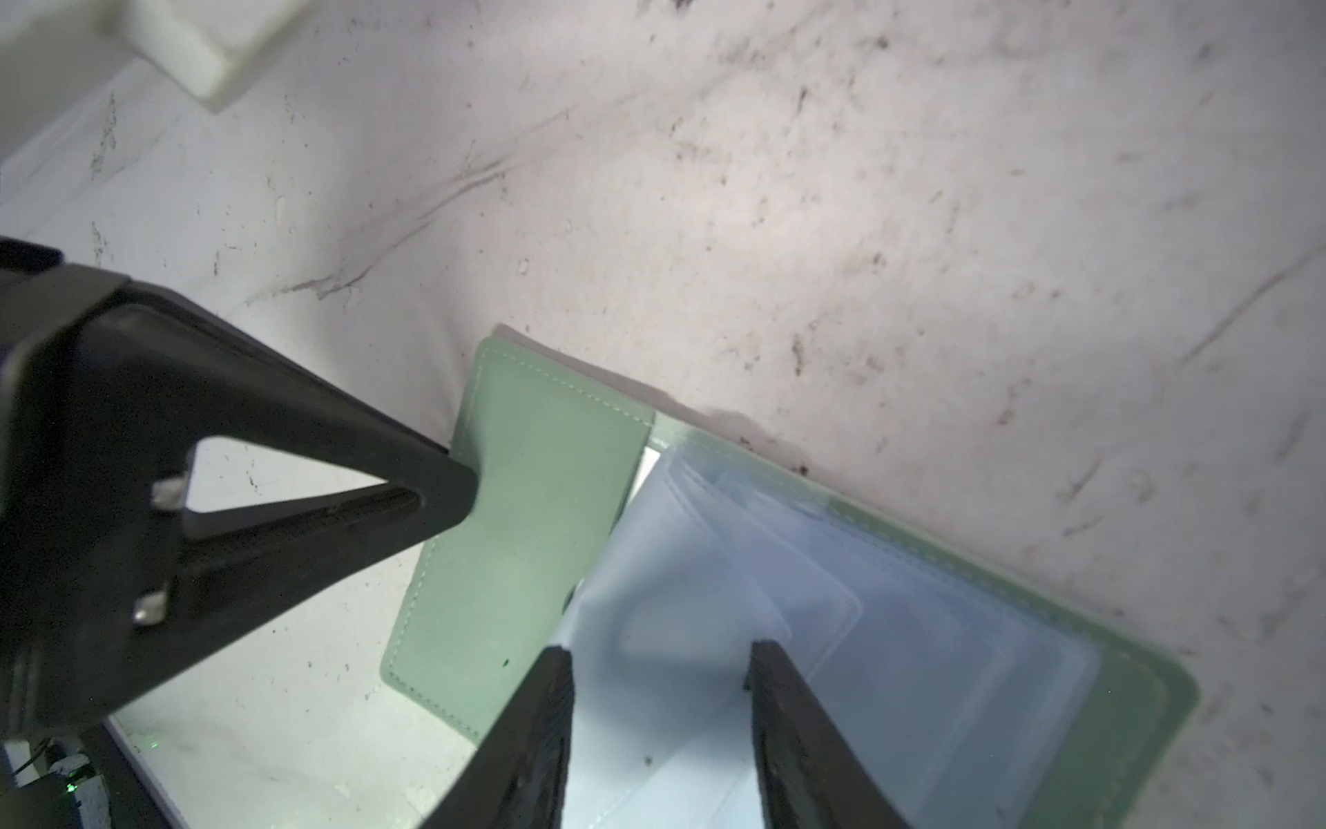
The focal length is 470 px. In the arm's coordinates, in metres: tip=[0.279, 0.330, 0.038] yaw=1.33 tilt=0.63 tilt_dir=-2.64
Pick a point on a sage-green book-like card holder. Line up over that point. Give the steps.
Sage-green book-like card holder: at (554, 436)
Where the gripper would land: (672, 652)
Error right in the picture ≈ -0.038 m
Error up in the picture ≈ 0.043 m
Picture right, in the arm's axes = (cos(yaw), sin(yaw)) = (cos(1.33), sin(1.33)) = (0.238, 0.971)
Picture up, in the arm's axes = (-sin(yaw), cos(yaw)) = (-0.971, 0.238)
Move = error right × picture right + error up × picture up = -0.038 × (0.238, 0.971) + 0.043 × (-0.971, 0.238) = (-0.051, -0.027) m
Goal = tip + move = (0.279, 0.330) + (-0.051, -0.027) = (0.228, 0.303) m
Length of the move = √((-0.051)² + (-0.027)²) = 0.058 m
Already lined up (within 0.02 m)? 0.058 ≥ 0.02, so no
